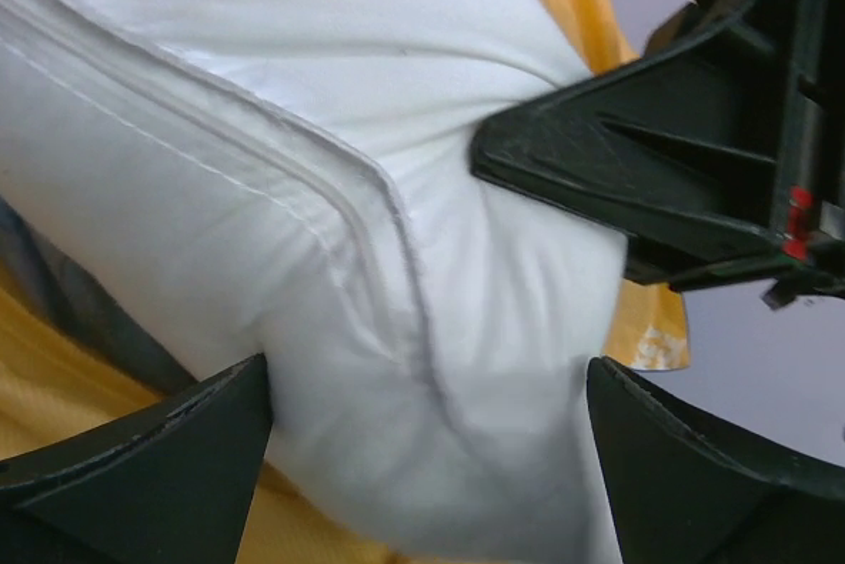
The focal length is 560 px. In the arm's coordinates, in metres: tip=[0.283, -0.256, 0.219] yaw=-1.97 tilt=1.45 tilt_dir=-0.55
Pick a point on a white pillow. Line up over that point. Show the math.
White pillow: at (236, 132)
Going straight down, the gripper lands at: (435, 367)
Gap right in the image ≈ -0.067 m
Gap up in the image ≈ 0.031 m
Image right, in the arm's axes = (cos(yaw), sin(yaw)) = (cos(-1.97), sin(-1.97)) = (-0.389, -0.921)
Image up, in the arm's axes = (-sin(yaw), cos(yaw)) = (0.921, -0.389)
Move = gap right · image right + gap up · image up = -0.067 · (-0.389, -0.921) + 0.031 · (0.921, -0.389) = (0.055, 0.050) m
Target = tip + move = (0.283, -0.256) + (0.055, 0.050) = (0.338, -0.206) m
Distance to move = √(0.055² + 0.050²) = 0.074 m
Already lined up (within 0.02 m)? 0.074 ≥ 0.02, so no
